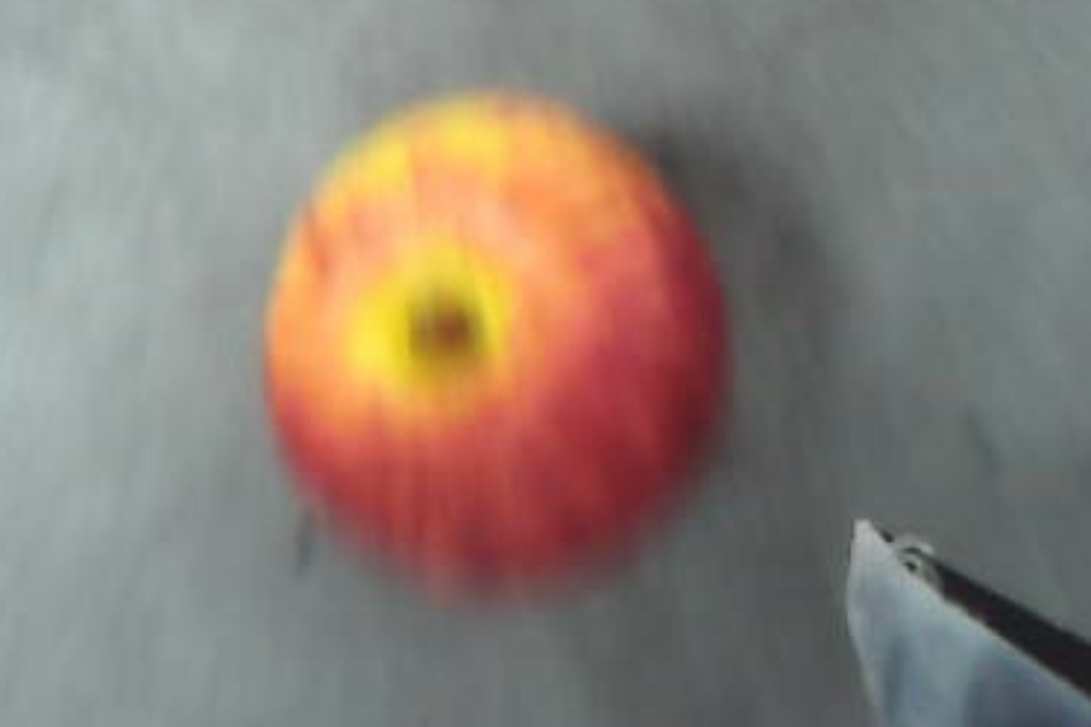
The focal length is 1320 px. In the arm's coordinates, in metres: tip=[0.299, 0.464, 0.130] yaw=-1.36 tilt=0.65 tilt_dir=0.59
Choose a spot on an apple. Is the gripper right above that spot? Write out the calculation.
Apple: pixel (500, 364)
Where the gripper would land: (532, 573)
Error right in the image ≈ -0.001 m
Error up in the image ≈ 0.027 m
Image right, in the arm's axes = (cos(yaw), sin(yaw)) = (cos(-1.36), sin(-1.36)) = (0.209, -0.978)
Image up, in the arm's axes = (-sin(yaw), cos(yaw)) = (0.978, 0.209)
Move = error right × image right + error up × image up = -0.001 × (0.209, -0.978) + 0.027 × (0.978, 0.209) = (0.026, 0.007) m
Goal = tip + move = (0.299, 0.464) + (0.026, 0.007) = (0.325, 0.471) m
Distance to move = √(0.026² + 0.007²) = 0.027 m
Lined up (within 0.02 m)? 0.027 ≥ 0.02, so no
